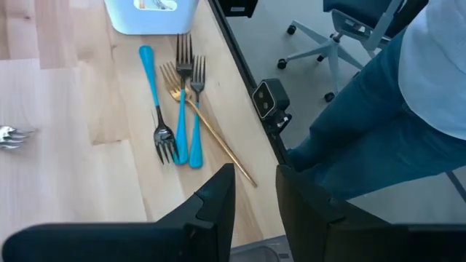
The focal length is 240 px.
Measured sideways from the fingers, the position of the teal handle at (146,52) is 0.146 meters to the left.
The horizontal and vertical correction to target the fork at (183,44) is 0.096 meters to the left and 0.062 meters up.
The up/down move of the end effector in its own frame that lines it up with the teal handle at (146,52) is 0.050 meters up.
